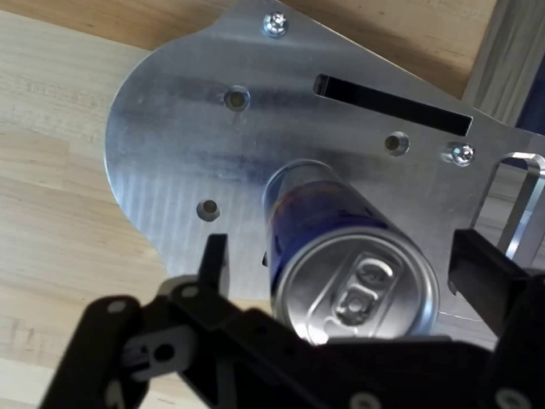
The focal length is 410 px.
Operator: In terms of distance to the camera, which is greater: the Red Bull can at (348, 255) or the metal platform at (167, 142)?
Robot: the metal platform
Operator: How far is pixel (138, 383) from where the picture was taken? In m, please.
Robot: 0.106 m
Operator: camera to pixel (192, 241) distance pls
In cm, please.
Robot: 26.3 cm
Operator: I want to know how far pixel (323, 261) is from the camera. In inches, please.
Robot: 5.2 in
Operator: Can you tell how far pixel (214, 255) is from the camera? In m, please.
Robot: 0.139 m
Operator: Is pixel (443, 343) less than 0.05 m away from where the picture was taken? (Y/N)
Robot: N
